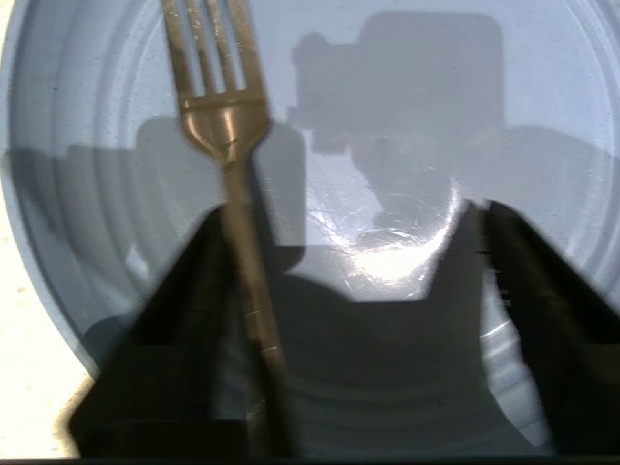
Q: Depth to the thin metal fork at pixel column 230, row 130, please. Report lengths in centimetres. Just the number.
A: 12.6
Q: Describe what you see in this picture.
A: A metal fork lies on a round blue-grey plate in bright light, with dark shadows falling across the plate. Two dark, blurry gripper fingers reach in from the bottom, and a pale surface shows at the left edge.
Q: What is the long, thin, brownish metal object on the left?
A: It is a fork.
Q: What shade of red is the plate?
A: It isn't red; it's blue-grey.
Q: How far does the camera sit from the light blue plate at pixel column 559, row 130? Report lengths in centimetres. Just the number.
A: 13.1
